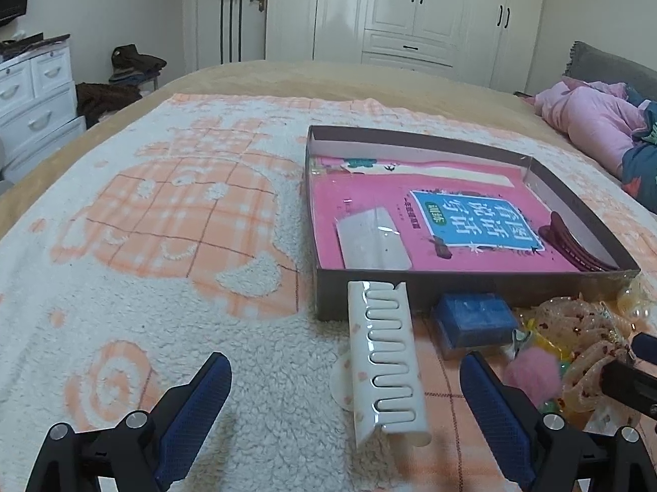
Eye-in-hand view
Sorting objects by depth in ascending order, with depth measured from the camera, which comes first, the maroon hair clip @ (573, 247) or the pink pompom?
the pink pompom

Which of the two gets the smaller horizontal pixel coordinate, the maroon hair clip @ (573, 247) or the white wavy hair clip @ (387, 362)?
the white wavy hair clip

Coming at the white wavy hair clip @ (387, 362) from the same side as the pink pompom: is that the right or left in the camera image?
right

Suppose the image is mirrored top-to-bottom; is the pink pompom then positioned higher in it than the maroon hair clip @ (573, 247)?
yes

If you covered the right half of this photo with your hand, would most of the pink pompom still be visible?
no

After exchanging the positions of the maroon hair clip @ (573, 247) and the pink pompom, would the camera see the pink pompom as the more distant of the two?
yes

